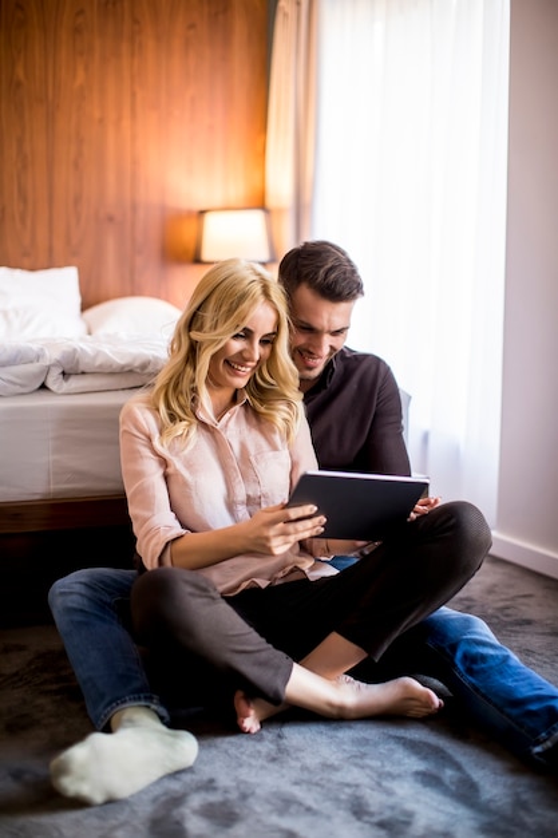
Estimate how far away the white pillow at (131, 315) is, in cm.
387.9
